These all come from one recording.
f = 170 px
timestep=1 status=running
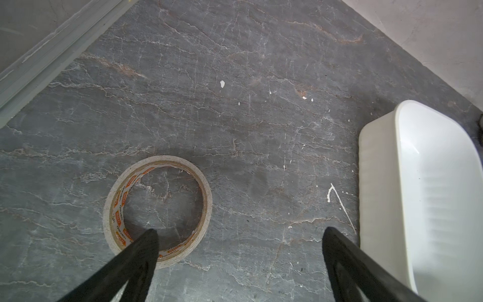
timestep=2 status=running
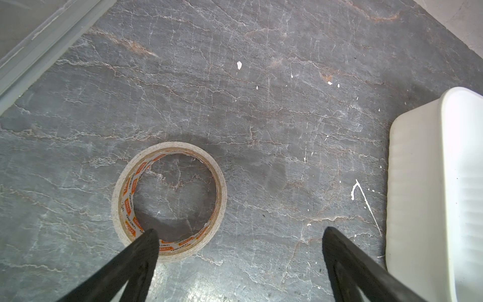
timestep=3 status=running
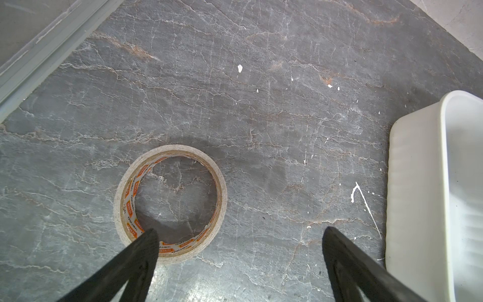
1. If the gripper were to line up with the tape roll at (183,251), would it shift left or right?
left
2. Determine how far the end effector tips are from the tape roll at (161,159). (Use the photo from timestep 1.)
11.0 centimetres
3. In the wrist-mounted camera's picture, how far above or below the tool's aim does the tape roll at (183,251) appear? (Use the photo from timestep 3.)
down: 4.7 centimetres
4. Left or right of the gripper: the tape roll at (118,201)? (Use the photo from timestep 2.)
left
